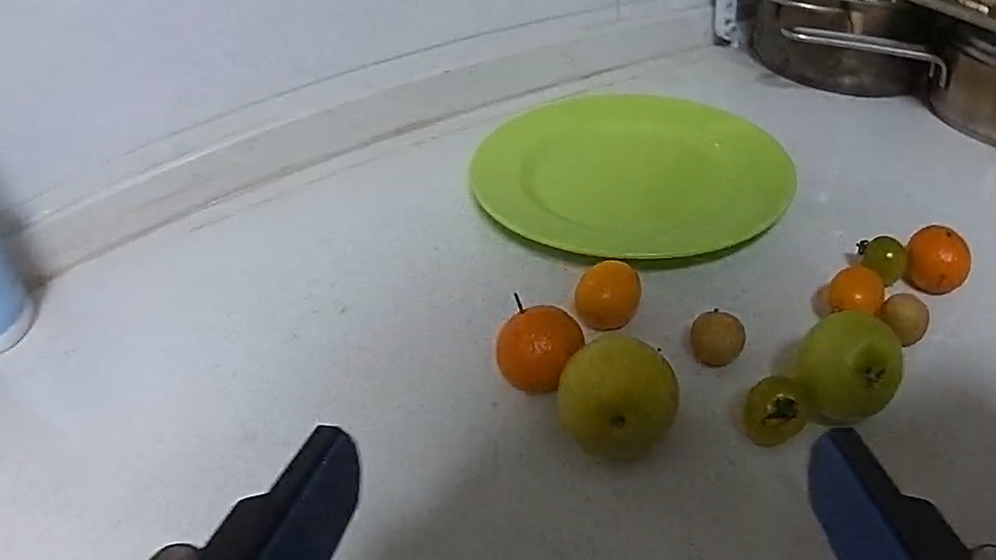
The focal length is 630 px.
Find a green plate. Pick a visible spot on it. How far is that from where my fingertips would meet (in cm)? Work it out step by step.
Where the fingertips would meet: at (583, 426), depth: about 13.1 cm
Green plate: at (599, 174), depth: about 43.8 cm
Ahead = object depth - fingertip depth = 43.8 - 13.1 = 30.7 cm
Right of the fingertips: about 1.0 cm
Down from the fingertips: about -9.6 cm
Straight-line distance = sqrt(ahead^2 + right^2 + down^2) = sqrt(30.7^2 + 1.0^2 + (-9.6)^2) = 32.2 cm
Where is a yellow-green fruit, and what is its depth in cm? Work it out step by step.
Location: (616, 396)
Edges: (574, 354), (659, 440)
Span in pixels = sqrt((659 - 574)^2 + (440 - 354)^2) = 121 px
True span: about 4.9 cm
Depth = focal length * true span / span in pixels = 630 * 4.9 / 121 = 25.5 cm
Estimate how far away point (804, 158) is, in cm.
46.7
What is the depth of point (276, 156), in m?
0.456
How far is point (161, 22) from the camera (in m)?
0.358
